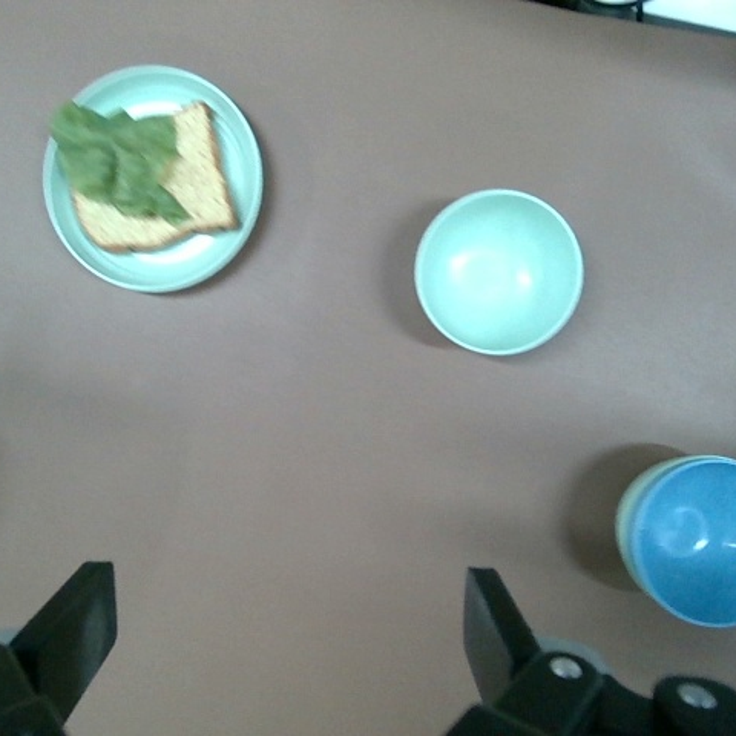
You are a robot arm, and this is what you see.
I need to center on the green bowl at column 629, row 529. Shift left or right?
Right.
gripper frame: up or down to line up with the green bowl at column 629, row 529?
Down.
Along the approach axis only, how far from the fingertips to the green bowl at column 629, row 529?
0.313 meters.
